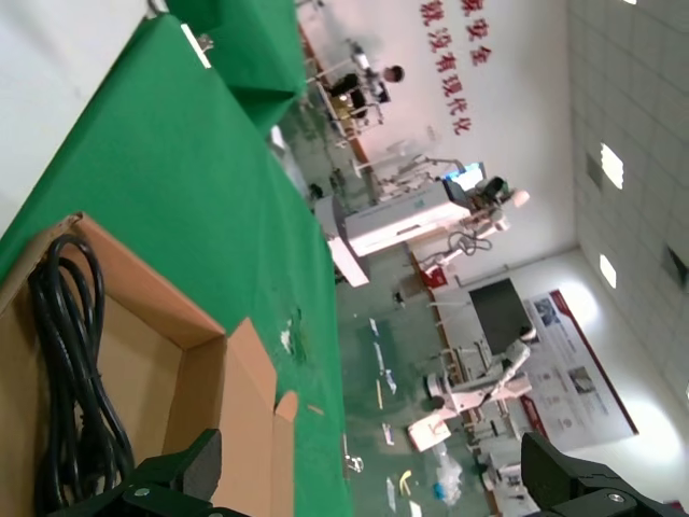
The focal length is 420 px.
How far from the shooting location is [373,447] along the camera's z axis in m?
3.00

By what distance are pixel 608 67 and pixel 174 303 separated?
231.45 inches

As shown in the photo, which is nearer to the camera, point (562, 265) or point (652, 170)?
point (652, 170)

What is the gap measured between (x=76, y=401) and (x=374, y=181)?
6.34m

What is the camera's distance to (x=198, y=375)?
1.322ft

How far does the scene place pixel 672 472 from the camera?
5.36 metres

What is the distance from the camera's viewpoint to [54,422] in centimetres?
26.6

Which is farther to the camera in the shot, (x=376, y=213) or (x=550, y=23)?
(x=550, y=23)

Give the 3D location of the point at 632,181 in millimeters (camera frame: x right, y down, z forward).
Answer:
(3455, -966, 5049)

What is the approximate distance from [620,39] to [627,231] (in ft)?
7.70

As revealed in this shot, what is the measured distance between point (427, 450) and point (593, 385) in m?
3.36

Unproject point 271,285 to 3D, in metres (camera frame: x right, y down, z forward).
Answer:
(-0.120, 0.039, 0.677)

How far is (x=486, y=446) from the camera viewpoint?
6297mm

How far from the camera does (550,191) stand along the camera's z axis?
21.562ft

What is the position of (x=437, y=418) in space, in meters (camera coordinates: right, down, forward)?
(0.860, 1.487, 3.982)

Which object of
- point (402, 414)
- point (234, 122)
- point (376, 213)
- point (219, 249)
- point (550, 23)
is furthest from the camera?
point (550, 23)

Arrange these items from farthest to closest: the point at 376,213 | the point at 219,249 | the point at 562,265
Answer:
the point at 562,265, the point at 376,213, the point at 219,249

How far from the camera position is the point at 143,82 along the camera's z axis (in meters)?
0.53

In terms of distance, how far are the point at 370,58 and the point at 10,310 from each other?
582.7 centimetres

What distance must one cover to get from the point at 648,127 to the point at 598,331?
3.09m

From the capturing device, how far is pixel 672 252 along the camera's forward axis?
476.4 cm

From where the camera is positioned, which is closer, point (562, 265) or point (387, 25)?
point (387, 25)

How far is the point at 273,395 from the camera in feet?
1.78
